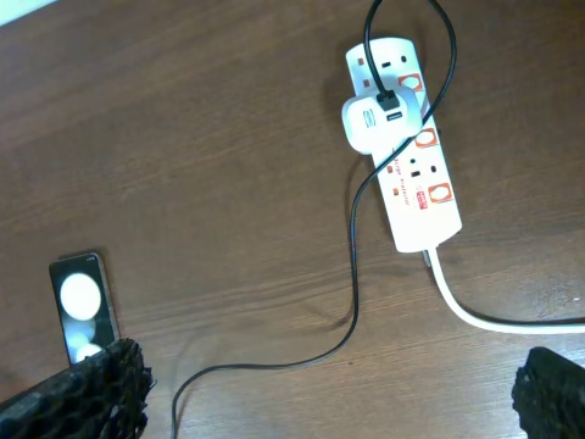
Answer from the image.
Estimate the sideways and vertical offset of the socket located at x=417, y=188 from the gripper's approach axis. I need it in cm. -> 7.5 right and 6.0 down
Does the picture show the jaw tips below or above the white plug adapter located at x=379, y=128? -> below
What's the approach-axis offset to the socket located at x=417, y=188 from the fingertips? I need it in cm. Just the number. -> 28.4
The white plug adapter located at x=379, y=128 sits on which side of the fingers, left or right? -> right
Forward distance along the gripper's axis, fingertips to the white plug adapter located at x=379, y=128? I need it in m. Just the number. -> 0.281
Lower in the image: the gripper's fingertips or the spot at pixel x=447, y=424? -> the spot at pixel x=447, y=424
